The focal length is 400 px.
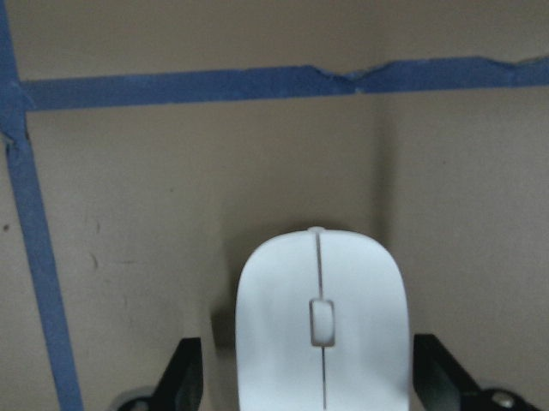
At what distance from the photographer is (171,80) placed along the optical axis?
0.431 feet

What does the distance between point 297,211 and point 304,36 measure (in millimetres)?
58

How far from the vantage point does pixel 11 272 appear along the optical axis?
0.150 m

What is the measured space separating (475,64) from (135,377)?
16.9 cm

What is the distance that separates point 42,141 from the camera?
0.451 ft

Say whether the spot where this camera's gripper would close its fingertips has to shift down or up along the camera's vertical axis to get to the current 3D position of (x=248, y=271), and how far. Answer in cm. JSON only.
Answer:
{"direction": "up", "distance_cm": 3.6}

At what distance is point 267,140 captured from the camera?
0.135 meters

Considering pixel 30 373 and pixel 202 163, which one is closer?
pixel 202 163

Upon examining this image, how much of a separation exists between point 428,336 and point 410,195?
0.052m

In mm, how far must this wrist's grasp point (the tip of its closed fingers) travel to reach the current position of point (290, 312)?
38

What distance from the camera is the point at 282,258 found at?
13.1 centimetres

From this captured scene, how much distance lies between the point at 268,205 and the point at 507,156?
83mm

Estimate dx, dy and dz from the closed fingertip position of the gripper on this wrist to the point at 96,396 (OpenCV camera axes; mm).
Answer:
(-86, 21, 3)

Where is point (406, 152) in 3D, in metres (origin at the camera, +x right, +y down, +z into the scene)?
(0.044, -0.018, 0.135)

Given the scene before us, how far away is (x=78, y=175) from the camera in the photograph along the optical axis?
0.140 meters

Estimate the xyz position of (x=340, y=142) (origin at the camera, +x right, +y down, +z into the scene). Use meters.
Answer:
(0.022, -0.021, 0.135)

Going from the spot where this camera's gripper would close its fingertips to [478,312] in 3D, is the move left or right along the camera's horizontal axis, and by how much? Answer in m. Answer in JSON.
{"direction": "right", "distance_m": 0.064}

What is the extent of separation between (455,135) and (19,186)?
0.500 feet

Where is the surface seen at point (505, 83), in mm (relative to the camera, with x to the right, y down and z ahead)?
(74, -40, 129)

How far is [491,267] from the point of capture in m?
0.145

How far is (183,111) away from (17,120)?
0.057 metres

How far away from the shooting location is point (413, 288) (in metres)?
0.148

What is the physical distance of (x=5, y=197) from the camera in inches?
5.62
